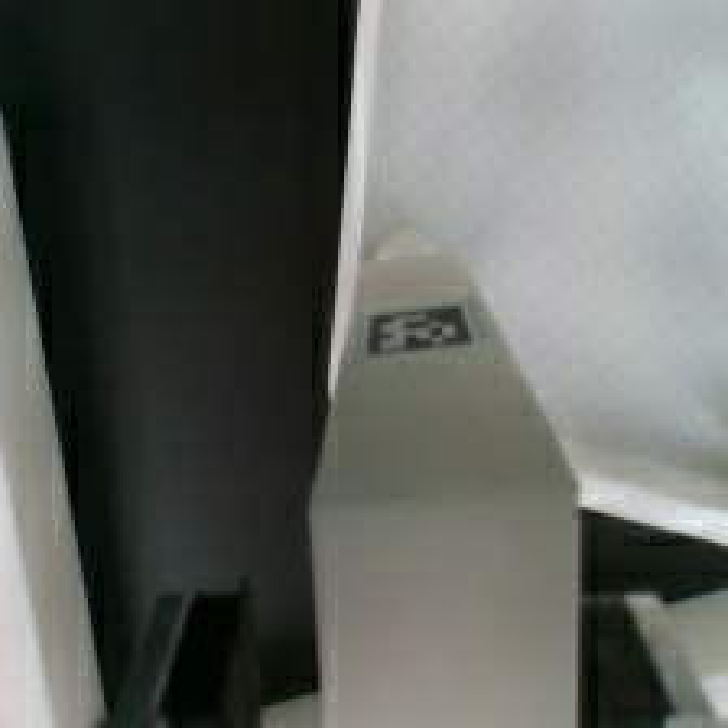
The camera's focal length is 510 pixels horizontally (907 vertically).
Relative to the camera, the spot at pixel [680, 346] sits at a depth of 199 millimeters.
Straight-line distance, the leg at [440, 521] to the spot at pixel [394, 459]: 10 millimeters.
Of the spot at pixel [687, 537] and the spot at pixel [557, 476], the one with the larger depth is the spot at pixel [687, 537].
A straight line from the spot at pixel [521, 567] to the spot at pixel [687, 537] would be 190 millimeters long.
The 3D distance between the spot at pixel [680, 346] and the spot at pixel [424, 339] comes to 142 millimeters.
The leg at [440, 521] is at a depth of 60 millimeters.
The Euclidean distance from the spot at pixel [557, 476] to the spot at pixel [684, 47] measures 168 millimeters.
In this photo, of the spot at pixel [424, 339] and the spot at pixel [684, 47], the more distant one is the spot at pixel [684, 47].
